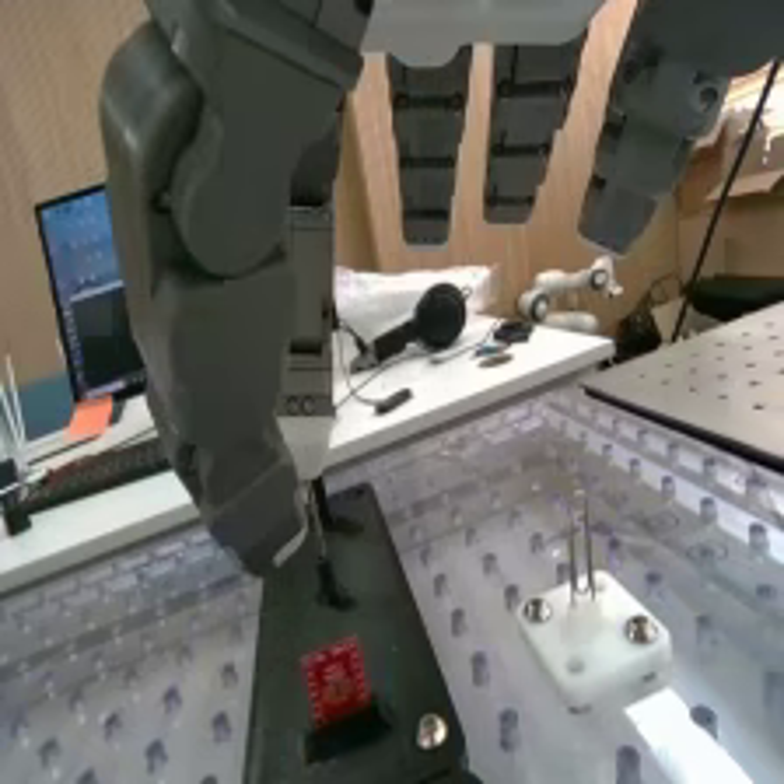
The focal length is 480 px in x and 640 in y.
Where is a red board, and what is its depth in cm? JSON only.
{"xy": [337, 680], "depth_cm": 15.5}
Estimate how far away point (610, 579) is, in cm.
18.2
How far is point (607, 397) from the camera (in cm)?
37.3
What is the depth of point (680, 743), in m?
0.133
